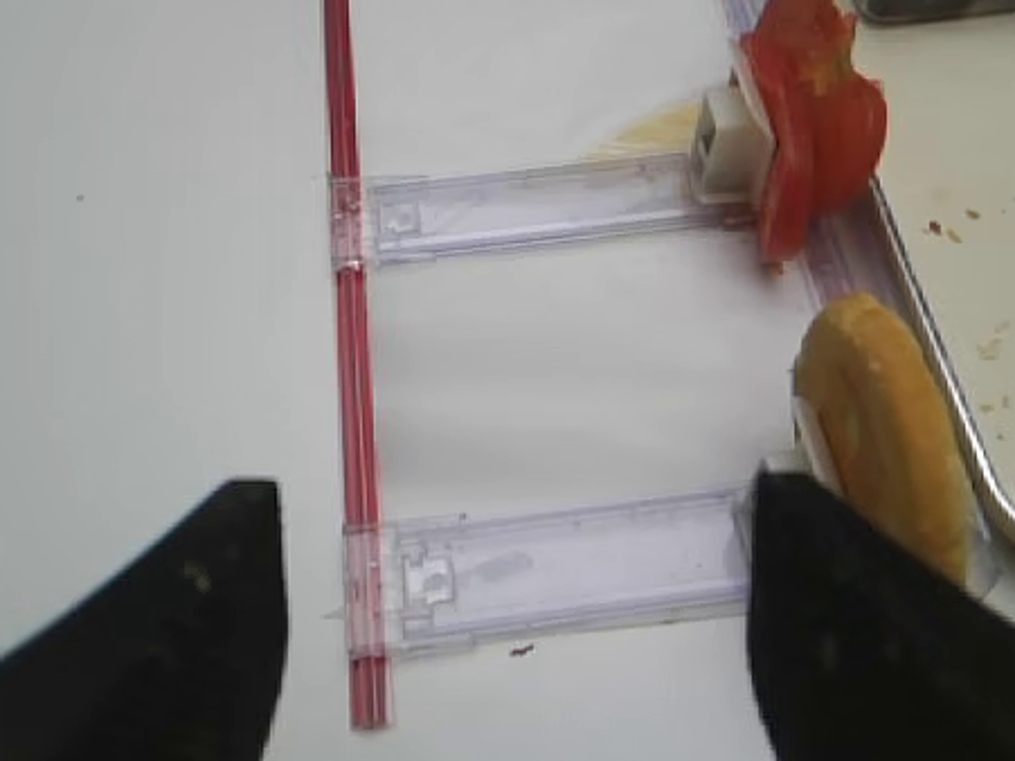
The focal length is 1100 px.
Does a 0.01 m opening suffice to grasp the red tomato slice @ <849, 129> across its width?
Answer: No.
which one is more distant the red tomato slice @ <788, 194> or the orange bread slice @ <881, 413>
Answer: The red tomato slice is deeper.
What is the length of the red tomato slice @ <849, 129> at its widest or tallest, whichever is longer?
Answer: About 0.042 m.
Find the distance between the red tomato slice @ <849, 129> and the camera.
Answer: Maybe 0.356 m.
